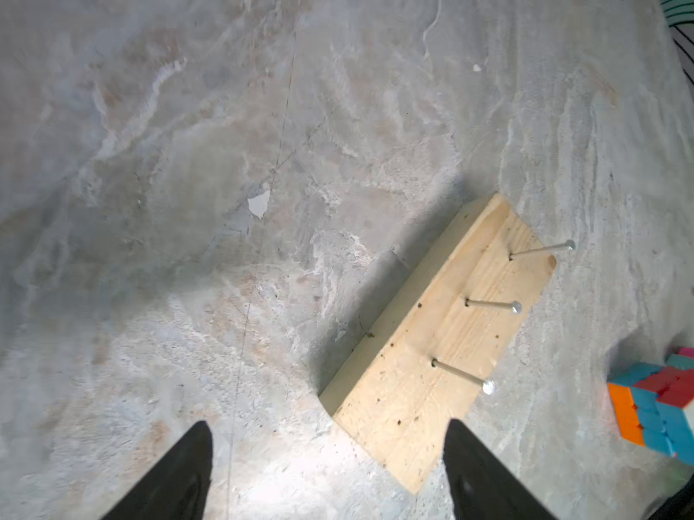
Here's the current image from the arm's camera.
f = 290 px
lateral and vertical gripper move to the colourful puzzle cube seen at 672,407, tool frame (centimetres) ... right by 28.9; down by 12.0
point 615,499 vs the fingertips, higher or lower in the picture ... lower
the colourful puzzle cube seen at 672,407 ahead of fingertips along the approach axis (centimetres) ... 10.4
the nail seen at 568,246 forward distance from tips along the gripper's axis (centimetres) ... 13.9
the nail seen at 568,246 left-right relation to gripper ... right
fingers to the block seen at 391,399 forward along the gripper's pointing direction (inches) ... 2.8
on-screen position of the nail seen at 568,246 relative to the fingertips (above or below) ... above
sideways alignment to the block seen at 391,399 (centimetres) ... right by 4.2
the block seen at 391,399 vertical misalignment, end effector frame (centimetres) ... down by 7.1
